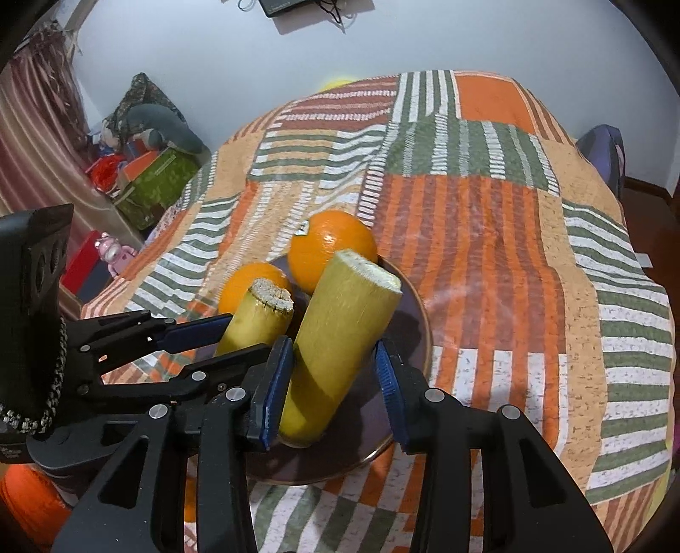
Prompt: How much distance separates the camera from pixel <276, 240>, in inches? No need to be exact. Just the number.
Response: 12

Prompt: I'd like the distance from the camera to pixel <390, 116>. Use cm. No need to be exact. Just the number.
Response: 32

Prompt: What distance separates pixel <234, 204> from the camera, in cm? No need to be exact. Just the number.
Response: 36

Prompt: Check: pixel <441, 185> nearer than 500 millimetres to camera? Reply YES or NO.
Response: YES

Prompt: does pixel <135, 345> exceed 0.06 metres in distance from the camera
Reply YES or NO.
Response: YES

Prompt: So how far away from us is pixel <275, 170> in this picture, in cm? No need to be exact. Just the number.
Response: 34

